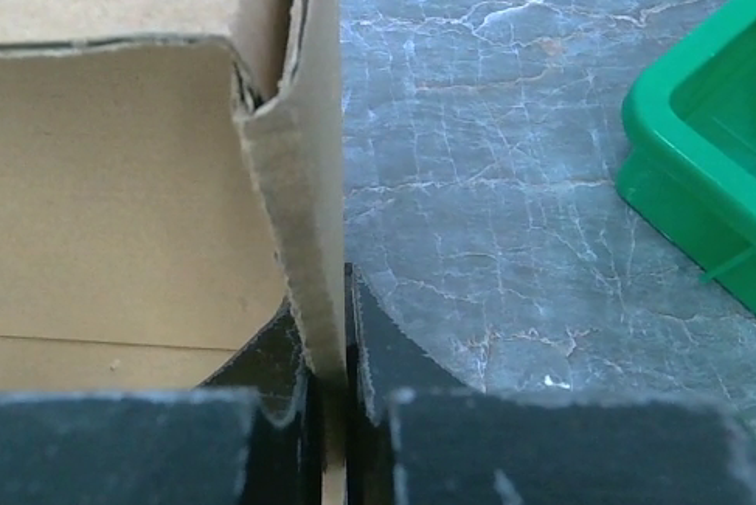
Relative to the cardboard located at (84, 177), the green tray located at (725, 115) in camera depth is farther.
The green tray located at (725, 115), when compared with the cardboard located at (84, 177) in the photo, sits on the right.
